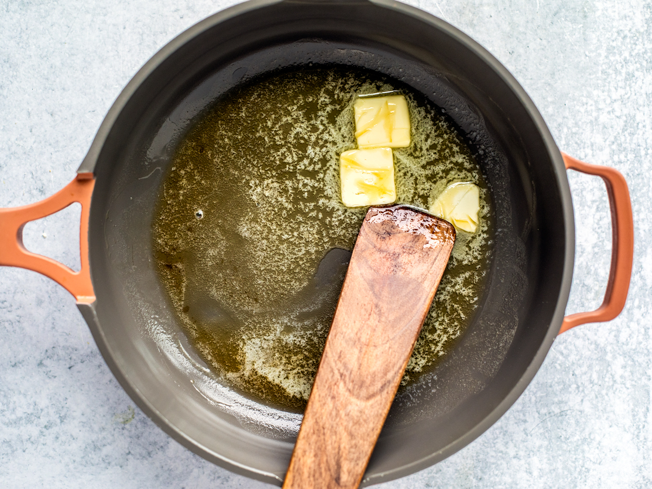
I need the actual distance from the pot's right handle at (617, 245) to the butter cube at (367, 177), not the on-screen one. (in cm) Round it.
14 cm
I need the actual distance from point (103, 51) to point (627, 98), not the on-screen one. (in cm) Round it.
31 cm
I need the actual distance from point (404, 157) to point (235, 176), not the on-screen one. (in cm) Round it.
10 cm
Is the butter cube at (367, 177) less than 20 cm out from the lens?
No
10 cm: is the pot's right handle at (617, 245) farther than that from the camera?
Yes
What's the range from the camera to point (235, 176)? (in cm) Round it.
35 cm
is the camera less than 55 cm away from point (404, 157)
Yes
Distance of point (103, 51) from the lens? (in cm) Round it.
34 cm
